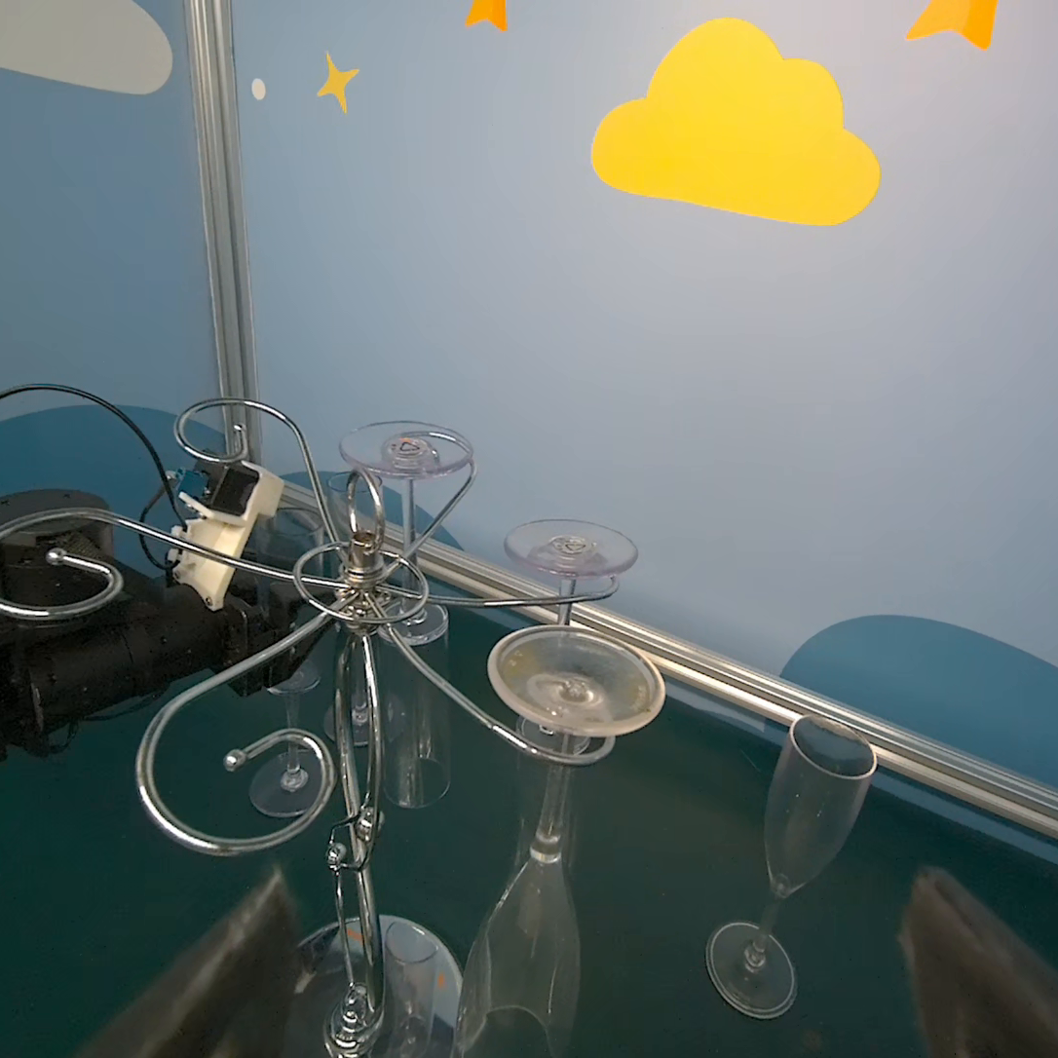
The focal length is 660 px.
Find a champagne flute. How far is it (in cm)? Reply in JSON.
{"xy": [825, 765], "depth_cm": 42.9}
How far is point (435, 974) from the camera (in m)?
0.445
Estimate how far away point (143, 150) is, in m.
0.732
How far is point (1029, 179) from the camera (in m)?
0.486
